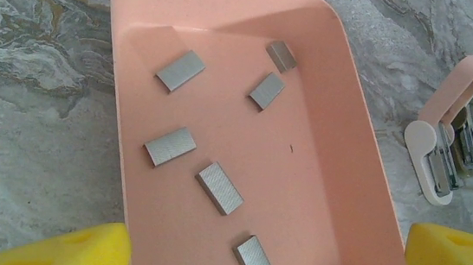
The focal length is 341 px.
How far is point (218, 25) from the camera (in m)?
0.206
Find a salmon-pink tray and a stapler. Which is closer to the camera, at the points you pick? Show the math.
Salmon-pink tray: pixel (242, 3), depth ≈ 19.3 cm
Stapler: pixel (457, 89), depth ≈ 23.2 cm
Compare the depths: 19.3 < 23.2
Closer to the camera: salmon-pink tray
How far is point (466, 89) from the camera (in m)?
0.239
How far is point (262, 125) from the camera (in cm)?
20.4
